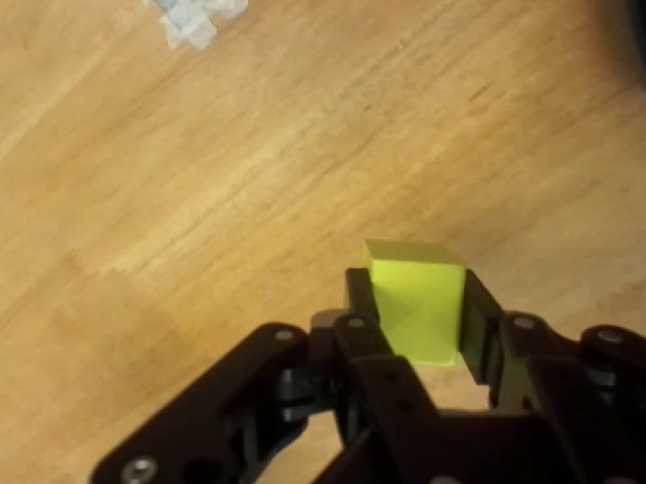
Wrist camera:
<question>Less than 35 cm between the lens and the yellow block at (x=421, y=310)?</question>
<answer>Yes</answer>
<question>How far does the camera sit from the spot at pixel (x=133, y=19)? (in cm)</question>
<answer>21.7</answer>
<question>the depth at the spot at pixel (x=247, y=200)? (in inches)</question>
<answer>9.5</answer>
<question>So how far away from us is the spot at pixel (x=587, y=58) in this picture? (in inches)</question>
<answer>7.8</answer>
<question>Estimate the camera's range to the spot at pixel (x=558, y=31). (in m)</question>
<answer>0.197</answer>
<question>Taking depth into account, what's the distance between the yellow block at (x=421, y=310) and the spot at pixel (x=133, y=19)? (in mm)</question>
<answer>177</answer>
